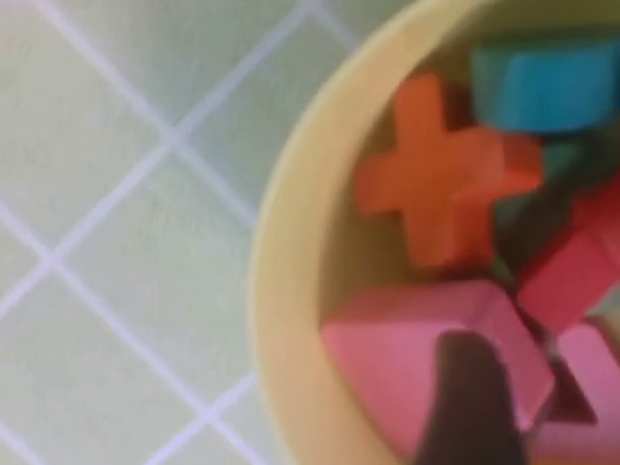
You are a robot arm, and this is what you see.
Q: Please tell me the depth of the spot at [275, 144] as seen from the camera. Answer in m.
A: 0.203
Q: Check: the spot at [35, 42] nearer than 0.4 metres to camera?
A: Yes
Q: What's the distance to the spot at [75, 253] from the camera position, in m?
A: 0.217
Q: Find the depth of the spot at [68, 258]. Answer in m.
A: 0.218
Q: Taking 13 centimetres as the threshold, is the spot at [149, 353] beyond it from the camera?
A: Yes
